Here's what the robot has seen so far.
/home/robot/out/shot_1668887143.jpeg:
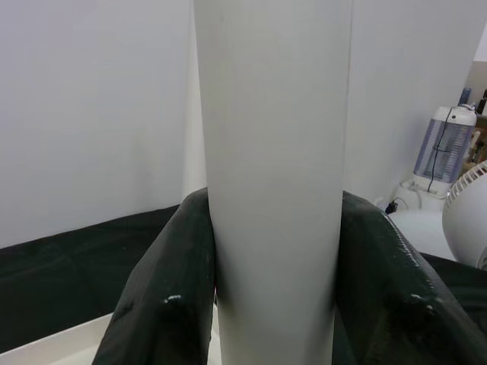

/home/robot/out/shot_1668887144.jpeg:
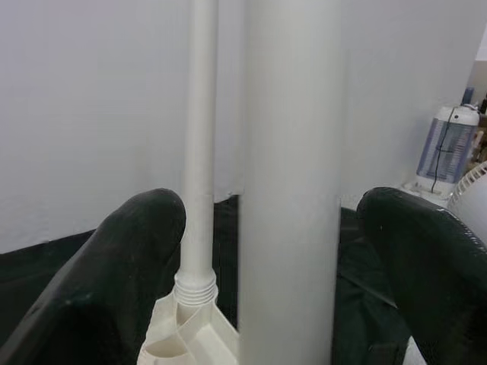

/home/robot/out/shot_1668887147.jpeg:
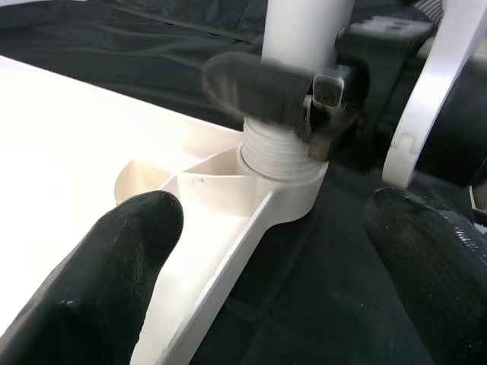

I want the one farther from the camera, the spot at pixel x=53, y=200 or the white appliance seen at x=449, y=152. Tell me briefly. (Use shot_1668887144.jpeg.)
Probably the white appliance seen at x=449, y=152.
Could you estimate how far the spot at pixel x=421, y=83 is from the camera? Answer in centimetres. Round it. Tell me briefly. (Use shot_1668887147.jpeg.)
Its depth is about 10 cm.
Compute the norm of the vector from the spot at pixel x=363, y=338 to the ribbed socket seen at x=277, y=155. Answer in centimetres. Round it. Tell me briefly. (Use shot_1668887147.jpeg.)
About 11 cm, straight-line.
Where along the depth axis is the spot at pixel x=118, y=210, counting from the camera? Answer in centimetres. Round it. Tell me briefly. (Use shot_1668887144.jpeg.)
It's about 8 cm away.
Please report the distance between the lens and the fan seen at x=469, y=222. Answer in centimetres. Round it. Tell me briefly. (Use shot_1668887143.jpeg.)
Depth: 50 cm.
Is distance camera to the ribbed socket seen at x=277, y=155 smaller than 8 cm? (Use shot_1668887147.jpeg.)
no
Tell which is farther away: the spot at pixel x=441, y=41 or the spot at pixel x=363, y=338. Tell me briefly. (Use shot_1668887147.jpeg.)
I'd go with the spot at pixel x=363, y=338.
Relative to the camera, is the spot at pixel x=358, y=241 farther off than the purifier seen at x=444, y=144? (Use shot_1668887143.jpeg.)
no
